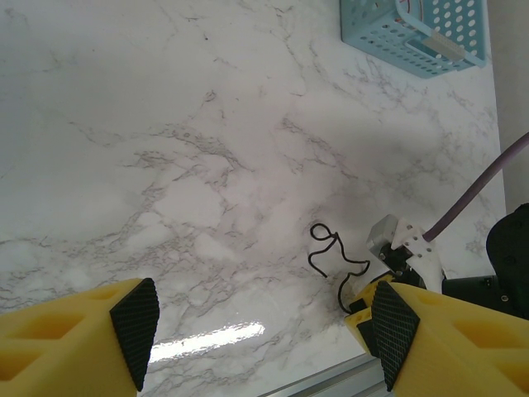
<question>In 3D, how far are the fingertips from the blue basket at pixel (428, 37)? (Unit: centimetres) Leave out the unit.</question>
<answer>38.4</answer>
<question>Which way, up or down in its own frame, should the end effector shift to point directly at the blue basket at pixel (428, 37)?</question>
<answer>up</answer>
